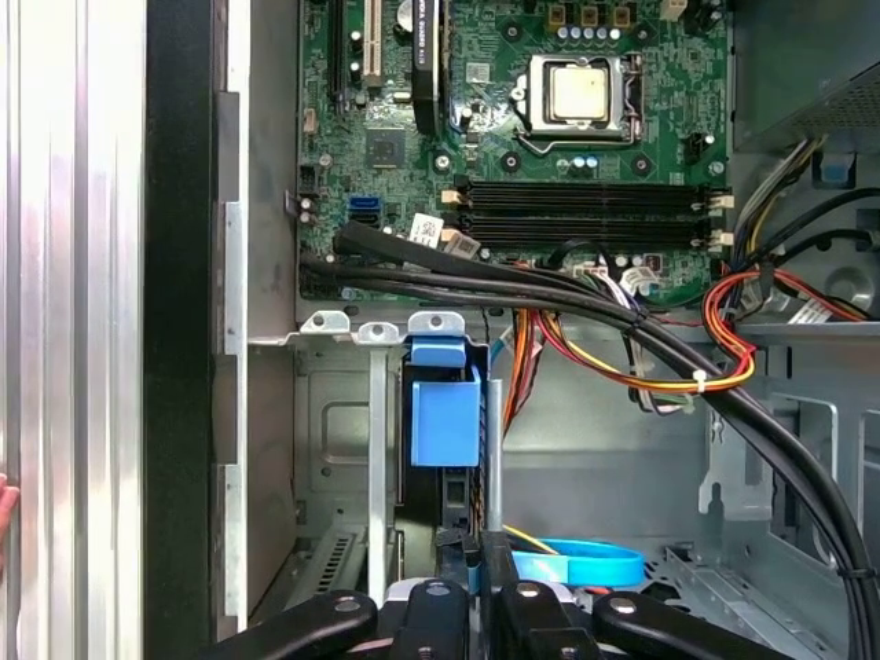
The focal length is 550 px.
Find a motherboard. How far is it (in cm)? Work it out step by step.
Pixel: (527, 124)
Edges: (301, 139), (724, 153)
Size in the image = √((724 − 301)² + (153 − 139)²) = 423 px
True size ≈ 24.3 cm
Depth = focal length × true size / size in the image = 550 × 24.3 / 423 = 31.6 cm
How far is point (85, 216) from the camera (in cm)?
32.2
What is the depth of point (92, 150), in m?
0.321
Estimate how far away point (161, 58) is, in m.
0.149
